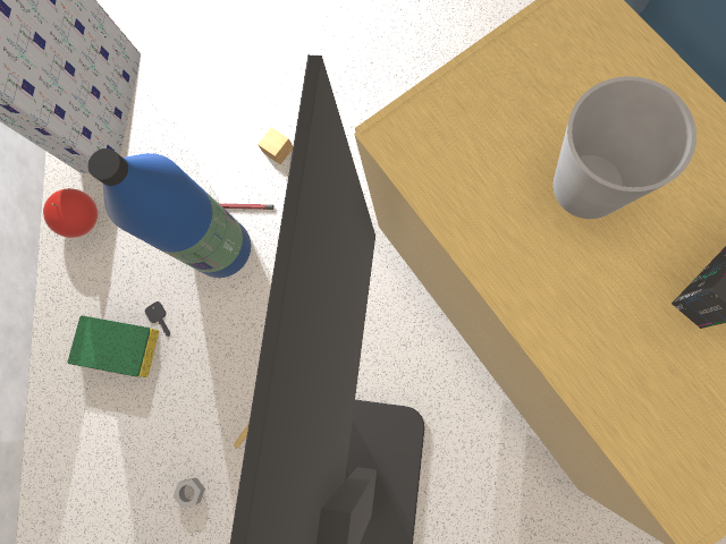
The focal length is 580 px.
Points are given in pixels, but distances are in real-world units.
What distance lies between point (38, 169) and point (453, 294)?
1252 mm

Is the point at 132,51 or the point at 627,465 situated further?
the point at 132,51

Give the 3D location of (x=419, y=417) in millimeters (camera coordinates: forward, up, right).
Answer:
(740, -186, 72)

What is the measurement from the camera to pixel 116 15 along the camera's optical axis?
92.2 cm

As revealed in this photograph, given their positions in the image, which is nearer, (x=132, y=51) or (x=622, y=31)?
(x=622, y=31)

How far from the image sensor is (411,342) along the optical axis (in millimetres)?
770

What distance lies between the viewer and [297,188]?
30.1 centimetres

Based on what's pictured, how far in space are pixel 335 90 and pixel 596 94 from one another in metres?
0.520

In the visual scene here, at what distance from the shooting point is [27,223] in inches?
54.24

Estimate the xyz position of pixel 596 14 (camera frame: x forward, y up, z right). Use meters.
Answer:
(0.515, 0.230, 0.208)

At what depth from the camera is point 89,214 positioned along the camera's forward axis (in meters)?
0.810

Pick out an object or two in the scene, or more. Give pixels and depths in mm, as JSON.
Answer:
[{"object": "bottle", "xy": [170, 212], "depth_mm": 583}, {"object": "nut", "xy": [182, 496], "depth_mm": 749}, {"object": "cup", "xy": [622, 145], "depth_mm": 457}, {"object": "cube", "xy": [276, 145], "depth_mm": 813}]

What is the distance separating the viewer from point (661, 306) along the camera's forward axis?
0.459 meters

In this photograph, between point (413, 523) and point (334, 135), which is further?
point (413, 523)

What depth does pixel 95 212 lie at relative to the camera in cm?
82.4

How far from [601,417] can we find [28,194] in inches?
54.99

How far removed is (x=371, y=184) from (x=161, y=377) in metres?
0.414

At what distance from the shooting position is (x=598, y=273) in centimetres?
46.9
